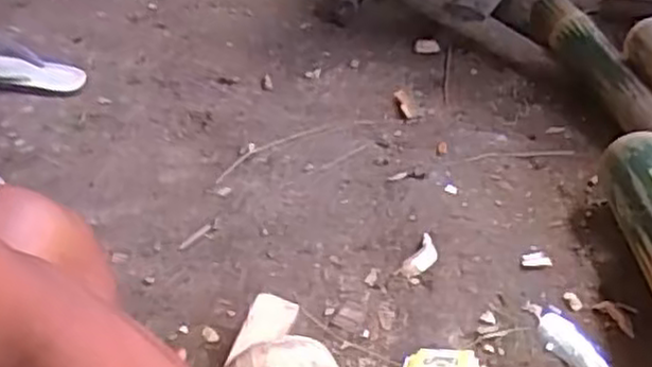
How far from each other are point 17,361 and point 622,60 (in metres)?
0.953

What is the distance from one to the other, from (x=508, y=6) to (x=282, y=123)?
589mm

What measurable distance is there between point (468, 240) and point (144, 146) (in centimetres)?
49.2

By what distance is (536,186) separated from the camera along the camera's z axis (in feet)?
3.188

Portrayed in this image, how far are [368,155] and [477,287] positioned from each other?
0.303 metres

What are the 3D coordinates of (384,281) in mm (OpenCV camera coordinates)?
(65, 109, 867)

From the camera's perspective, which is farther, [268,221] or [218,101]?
[218,101]

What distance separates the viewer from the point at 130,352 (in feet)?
1.117

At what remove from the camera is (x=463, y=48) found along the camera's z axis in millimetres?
1281

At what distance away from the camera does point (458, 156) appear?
1.029 meters

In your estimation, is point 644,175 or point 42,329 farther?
point 644,175

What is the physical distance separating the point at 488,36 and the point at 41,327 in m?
1.037

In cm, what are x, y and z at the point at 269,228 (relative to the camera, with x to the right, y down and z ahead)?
(-6.5, 5.5, 96.6)

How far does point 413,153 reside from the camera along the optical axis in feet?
3.471

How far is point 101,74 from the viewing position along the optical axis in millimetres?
1313

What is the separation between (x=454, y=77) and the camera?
4.047 feet

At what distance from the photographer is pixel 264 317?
80.0cm

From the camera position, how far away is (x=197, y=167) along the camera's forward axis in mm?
1112

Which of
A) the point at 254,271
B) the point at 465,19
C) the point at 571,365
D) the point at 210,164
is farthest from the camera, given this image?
the point at 465,19

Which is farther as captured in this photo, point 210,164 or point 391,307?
point 210,164

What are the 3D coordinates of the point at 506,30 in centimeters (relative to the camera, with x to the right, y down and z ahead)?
(28.4, -24.2, 122.5)

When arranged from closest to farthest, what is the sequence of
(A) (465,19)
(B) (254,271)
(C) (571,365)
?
(C) (571,365), (B) (254,271), (A) (465,19)

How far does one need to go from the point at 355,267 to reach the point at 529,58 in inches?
20.30
